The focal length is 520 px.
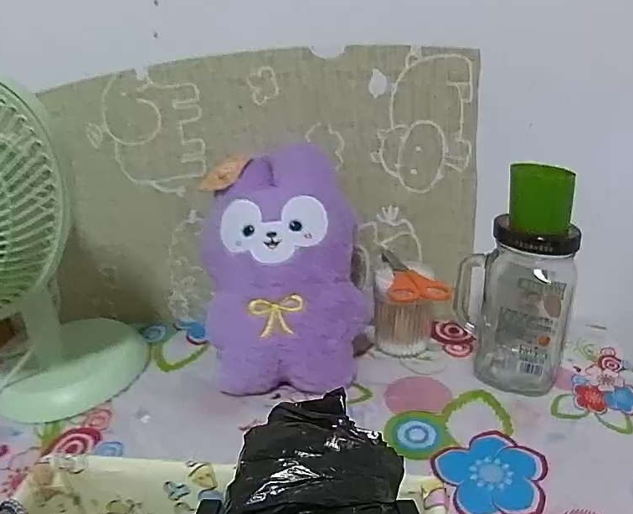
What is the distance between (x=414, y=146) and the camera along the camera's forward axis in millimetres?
481

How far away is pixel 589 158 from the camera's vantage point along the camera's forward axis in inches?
18.26

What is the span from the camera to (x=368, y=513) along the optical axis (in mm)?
90

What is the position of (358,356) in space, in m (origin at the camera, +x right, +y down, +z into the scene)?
(0.039, 0.091, 0.469)

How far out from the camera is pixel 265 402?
412mm

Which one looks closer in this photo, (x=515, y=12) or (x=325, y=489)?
(x=325, y=489)

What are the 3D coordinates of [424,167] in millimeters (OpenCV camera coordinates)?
(103, -89, 486)

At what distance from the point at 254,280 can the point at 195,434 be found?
130 millimetres

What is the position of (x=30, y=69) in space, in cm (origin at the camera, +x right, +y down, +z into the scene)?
(-29.7, -22.1, 47.1)

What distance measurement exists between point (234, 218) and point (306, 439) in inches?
13.66

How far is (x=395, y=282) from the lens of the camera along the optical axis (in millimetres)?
434

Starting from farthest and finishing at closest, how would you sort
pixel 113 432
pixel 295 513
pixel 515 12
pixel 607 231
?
1. pixel 607 231
2. pixel 515 12
3. pixel 113 432
4. pixel 295 513

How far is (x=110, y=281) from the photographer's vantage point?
553 mm

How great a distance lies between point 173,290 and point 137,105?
0.677 feet

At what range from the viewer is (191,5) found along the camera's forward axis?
1.465 feet

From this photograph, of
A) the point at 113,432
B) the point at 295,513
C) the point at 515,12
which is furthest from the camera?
the point at 515,12

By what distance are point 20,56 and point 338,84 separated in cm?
33.9

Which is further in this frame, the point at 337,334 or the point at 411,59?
the point at 411,59

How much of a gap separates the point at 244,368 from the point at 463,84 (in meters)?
0.326

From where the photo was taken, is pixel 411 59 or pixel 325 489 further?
pixel 411 59

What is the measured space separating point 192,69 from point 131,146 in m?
0.099

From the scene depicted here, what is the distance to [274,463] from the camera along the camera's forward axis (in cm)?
9.9

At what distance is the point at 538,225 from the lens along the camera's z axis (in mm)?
362
